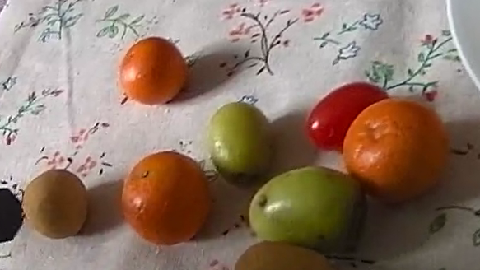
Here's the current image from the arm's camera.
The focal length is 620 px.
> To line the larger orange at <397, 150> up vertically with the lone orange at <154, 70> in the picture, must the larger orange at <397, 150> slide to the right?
No.
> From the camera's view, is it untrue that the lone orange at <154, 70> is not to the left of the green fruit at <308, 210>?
Yes.
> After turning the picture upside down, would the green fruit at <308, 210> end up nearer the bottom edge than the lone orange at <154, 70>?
No.
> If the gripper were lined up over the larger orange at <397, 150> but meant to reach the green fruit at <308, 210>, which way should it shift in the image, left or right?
Left.
